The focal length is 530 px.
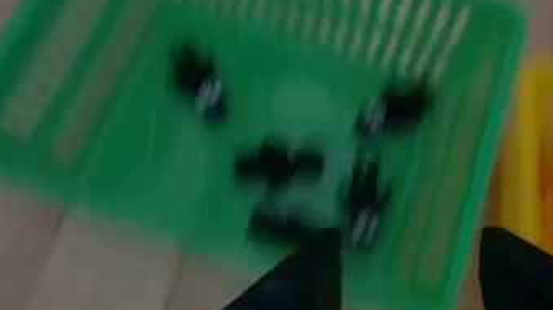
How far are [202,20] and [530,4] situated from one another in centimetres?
14.9

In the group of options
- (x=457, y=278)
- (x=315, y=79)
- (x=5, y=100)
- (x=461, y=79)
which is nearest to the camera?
(x=457, y=278)

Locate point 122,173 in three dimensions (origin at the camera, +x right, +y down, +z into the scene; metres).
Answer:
(-0.057, 0.007, 0.213)

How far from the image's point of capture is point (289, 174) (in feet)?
0.68

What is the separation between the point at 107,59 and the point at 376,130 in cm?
10.6

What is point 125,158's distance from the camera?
214mm

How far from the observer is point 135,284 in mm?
201

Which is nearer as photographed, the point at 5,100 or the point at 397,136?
the point at 5,100

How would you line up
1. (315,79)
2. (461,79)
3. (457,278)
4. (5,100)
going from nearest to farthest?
(457,278) < (5,100) < (461,79) < (315,79)

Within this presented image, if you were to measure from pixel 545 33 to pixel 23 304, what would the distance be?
23.8 centimetres

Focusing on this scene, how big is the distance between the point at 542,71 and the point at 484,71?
0.072 feet

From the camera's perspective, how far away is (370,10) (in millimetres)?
194

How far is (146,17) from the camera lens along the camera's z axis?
22.4 cm

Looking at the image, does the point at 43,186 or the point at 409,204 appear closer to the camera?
the point at 43,186

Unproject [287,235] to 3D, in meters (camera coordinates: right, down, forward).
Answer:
(0.005, 0.030, 0.201)

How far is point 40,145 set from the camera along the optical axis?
0.627ft

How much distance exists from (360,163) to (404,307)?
6.9 cm

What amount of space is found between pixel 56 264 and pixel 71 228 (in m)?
0.01

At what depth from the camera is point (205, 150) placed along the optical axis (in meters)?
0.21

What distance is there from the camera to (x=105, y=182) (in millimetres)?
212

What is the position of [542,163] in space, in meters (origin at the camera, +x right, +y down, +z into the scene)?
(0.105, 0.003, 0.198)

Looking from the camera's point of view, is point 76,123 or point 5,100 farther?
point 76,123

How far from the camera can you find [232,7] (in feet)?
0.73
